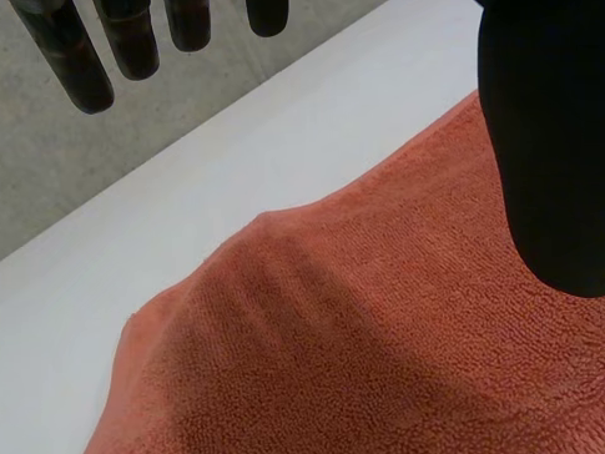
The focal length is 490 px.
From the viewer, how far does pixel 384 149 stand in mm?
367

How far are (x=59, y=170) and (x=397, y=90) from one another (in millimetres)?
443

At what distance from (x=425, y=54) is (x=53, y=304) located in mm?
421

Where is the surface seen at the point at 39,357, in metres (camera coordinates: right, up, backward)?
(-0.195, -0.097, -0.354)

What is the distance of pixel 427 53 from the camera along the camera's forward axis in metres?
0.486

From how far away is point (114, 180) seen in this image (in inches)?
25.88

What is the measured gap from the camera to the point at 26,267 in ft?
1.772

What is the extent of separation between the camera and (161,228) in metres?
0.442

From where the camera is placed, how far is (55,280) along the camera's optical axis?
0.467 m

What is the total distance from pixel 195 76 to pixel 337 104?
0.888 feet

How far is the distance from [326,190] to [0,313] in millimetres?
348

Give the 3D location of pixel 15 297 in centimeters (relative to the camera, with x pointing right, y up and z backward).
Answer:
(-28.9, -7.1, -47.9)

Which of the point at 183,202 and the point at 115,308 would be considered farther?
the point at 183,202

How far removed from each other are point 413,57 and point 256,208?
0.787ft

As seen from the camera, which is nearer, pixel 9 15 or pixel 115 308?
pixel 115 308

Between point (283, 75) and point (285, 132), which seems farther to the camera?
point (283, 75)

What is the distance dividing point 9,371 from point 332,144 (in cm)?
31.0

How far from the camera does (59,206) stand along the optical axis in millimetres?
635

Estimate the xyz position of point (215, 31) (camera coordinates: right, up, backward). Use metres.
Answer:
(-0.120, 0.269, -0.664)

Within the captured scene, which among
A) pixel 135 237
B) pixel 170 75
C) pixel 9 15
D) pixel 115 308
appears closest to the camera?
pixel 115 308

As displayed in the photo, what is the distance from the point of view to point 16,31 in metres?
0.557

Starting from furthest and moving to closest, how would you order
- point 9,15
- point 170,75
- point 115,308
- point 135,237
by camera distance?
1. point 170,75
2. point 9,15
3. point 135,237
4. point 115,308

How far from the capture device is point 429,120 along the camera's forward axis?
1.218 ft
